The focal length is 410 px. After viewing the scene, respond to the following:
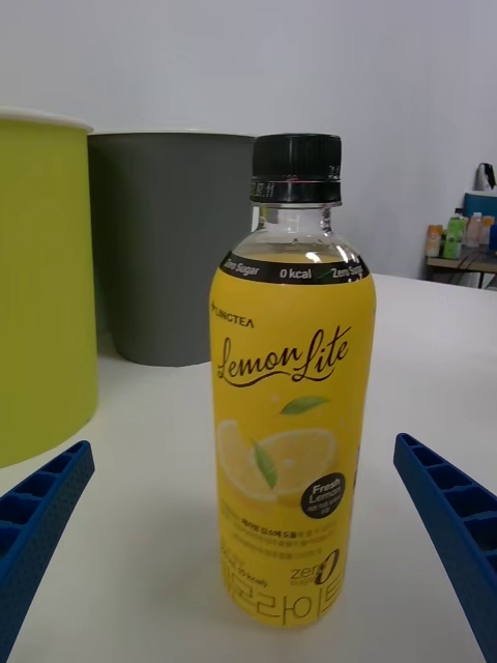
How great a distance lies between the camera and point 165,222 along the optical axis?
1.207 feet

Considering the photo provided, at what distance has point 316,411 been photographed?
142mm

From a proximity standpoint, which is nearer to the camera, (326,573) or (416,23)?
(326,573)

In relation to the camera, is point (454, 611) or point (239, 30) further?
point (239, 30)

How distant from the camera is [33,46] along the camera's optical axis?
39.1 centimetres

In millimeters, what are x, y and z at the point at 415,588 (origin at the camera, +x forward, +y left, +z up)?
(205, -86, -130)

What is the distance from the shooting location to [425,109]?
1.29 metres

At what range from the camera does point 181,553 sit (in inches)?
8.75

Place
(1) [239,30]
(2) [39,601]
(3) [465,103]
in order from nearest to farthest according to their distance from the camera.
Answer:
(2) [39,601] → (1) [239,30] → (3) [465,103]

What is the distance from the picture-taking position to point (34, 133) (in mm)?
228

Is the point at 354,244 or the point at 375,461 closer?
the point at 375,461

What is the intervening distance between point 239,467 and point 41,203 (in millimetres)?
201

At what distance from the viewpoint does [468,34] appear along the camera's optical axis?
145.2 centimetres

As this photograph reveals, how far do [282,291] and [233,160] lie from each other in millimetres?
279

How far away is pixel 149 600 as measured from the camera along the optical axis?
7.79 inches

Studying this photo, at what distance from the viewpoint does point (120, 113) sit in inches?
18.86

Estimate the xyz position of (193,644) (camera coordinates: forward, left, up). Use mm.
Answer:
(179, 24, -138)

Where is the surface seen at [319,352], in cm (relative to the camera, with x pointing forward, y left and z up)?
(13.4, -2.4, -0.6)

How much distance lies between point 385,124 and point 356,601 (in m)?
1.17

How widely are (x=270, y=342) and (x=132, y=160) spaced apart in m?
0.28

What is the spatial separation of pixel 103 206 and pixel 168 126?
228mm

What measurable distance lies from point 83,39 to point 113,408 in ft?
1.27

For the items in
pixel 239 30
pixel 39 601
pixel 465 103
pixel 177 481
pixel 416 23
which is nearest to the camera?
pixel 39 601
